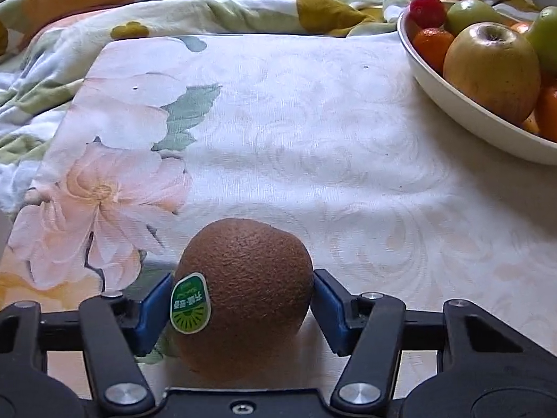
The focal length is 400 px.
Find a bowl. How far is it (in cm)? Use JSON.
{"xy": [509, 138], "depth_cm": 19.0}
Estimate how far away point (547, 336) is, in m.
0.139
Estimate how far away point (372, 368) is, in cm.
6.9
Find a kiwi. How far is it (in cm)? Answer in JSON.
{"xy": [255, 268], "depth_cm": 12.3}
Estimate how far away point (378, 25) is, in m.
0.559
